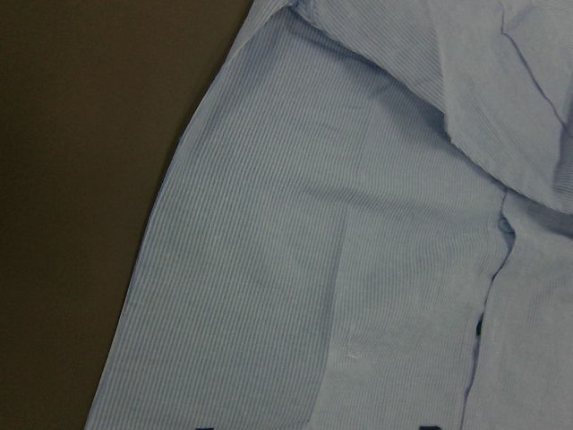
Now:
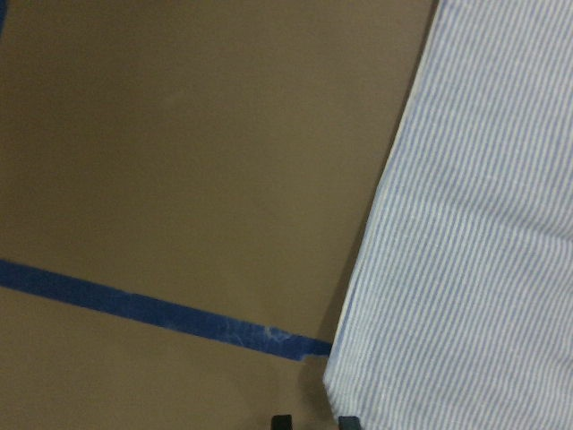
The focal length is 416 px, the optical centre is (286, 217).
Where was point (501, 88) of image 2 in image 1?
[168, 345]
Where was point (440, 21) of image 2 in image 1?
[127, 309]
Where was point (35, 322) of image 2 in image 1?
out of view
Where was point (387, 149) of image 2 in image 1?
[93, 390]
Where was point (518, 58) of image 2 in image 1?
[179, 326]
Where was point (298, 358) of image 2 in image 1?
out of view
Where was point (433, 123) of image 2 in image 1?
[123, 371]
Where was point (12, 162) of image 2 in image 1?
out of view
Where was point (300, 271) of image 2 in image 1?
out of view
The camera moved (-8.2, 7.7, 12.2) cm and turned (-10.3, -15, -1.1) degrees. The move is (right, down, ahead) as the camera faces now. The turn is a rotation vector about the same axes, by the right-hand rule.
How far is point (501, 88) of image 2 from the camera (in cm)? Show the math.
In image 1: (168, 345)
Lens distortion: small
Corrected for the turn = (168, 345) rotated by (10.3, 15, 1.1) degrees = (281, 262)
Disparity in x = 281 - 501 = -220 px
Pixels from centre = 281 - 286 = -5 px
Depth = (focal length * move right - pixels from centre * move ahead) / disparity = (416 * (-8.2) - (-5) * 12.2) / (-220) = (-3411.2 - (-61)) / (-220) = -3350.2 / (-220) = 15.2 cm
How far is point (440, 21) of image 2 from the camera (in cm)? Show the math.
In image 1: (127, 309)
Lens distortion: small
Corrected for the turn = (127, 309) rotated by (10.3, 15, 1.1) degrees = (244, 227)
Disparity in y = 227 - 21 = 206 px
Pixels from centre = 227 - 217 = 10 px
Depth = (focal length * move down - pixels from centre * move ahead) / disparity = (416 * 7.7 - 10 * 12.2) / 206 = (3203.2 - 122) / 206 = 3081.2 / 206 = 15.0 cm
